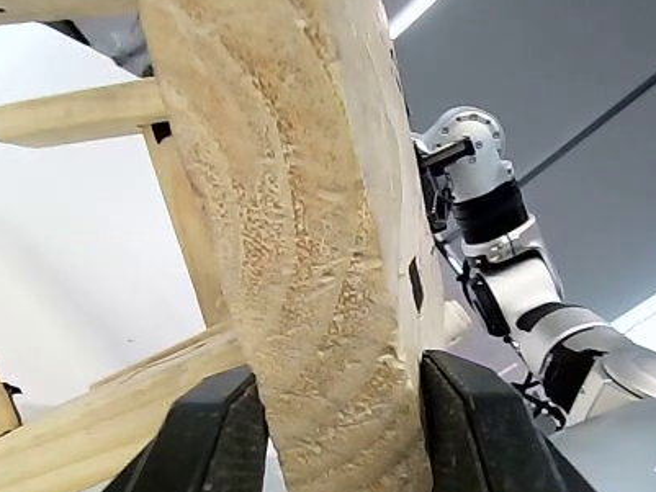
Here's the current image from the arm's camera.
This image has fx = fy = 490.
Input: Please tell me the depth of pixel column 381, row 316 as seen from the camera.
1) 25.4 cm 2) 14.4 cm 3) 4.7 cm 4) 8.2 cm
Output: 4)
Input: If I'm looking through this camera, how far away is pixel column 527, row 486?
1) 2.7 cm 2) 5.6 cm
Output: 2)
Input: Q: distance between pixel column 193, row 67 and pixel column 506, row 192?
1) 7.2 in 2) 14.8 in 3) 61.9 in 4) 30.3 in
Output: 2)
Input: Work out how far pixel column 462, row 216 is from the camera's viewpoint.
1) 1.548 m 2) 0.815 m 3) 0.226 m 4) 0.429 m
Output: 4)
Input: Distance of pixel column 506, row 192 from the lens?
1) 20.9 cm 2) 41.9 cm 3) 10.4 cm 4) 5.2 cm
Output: 2)
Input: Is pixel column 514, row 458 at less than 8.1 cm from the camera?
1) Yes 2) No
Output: 1)
